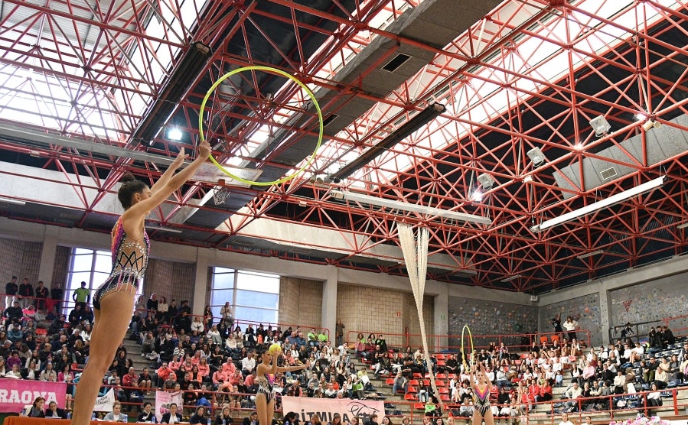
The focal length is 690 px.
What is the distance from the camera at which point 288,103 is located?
19608mm

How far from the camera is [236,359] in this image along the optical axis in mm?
25690

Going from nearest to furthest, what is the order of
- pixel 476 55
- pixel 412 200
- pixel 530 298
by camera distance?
pixel 476 55 → pixel 412 200 → pixel 530 298

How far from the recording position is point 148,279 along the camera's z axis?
99.1 feet

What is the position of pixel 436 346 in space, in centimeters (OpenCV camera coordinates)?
(470, 676, 3446)

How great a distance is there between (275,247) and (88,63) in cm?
1488

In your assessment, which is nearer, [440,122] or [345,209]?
[440,122]

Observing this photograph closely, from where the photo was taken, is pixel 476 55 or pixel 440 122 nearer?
pixel 476 55

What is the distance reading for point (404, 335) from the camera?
32054 mm

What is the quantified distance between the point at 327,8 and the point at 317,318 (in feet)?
68.1

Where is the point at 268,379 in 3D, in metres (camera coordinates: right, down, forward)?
(-1.37, 3.09, 13.01)

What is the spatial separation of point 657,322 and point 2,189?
88.9 ft

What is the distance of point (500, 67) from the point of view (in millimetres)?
17682

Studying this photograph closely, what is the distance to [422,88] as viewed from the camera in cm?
2172

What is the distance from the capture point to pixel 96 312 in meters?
5.08

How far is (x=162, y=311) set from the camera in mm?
28357

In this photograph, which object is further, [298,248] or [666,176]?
[298,248]

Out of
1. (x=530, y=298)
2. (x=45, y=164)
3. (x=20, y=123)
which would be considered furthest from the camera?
(x=530, y=298)

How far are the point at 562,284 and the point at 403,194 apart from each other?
12926 mm

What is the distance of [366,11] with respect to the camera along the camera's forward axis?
1457cm

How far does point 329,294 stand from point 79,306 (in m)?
11.4

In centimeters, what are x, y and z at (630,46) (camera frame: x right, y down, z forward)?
(804, -467, 1843)

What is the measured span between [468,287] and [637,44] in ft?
68.7
